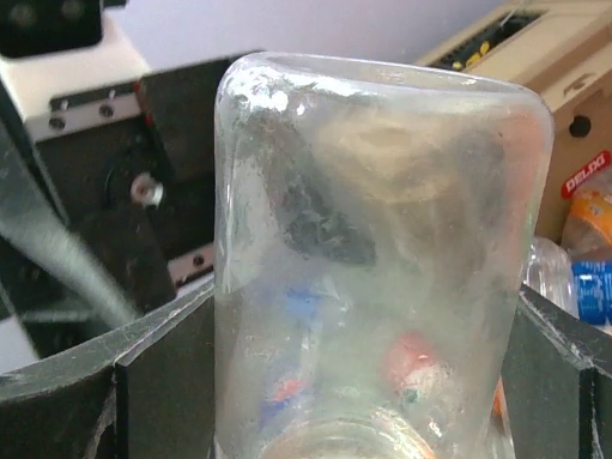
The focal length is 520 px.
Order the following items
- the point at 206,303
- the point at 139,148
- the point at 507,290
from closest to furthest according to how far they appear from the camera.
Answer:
the point at 507,290, the point at 206,303, the point at 139,148

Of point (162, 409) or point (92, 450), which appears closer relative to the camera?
point (92, 450)

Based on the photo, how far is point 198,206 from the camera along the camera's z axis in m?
0.26

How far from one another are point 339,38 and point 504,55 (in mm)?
264

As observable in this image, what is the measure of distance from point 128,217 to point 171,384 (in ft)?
0.44

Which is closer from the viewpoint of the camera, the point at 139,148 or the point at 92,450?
the point at 92,450

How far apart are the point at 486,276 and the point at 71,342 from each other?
0.568 feet

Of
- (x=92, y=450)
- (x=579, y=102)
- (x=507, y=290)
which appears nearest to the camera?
(x=92, y=450)

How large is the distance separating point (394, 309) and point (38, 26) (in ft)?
0.63

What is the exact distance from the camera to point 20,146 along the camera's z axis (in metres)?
0.21

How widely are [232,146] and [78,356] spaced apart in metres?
0.04

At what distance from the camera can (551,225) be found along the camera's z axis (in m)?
0.54

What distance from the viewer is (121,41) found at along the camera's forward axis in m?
0.24

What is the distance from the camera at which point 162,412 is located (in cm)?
10.2

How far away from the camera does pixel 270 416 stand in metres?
0.11

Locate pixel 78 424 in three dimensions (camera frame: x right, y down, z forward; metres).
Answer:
(-0.031, 0.027, 0.076)

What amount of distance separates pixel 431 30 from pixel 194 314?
2.436 ft

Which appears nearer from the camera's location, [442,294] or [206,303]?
[442,294]

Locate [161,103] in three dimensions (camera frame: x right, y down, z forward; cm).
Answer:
(-6.1, -5.4, 23.2)

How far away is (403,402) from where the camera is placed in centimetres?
10.3

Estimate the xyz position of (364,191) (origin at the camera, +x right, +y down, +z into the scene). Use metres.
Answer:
(0.010, -0.007, 0.089)

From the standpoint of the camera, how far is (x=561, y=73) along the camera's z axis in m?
0.48

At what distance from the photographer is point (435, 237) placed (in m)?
0.09
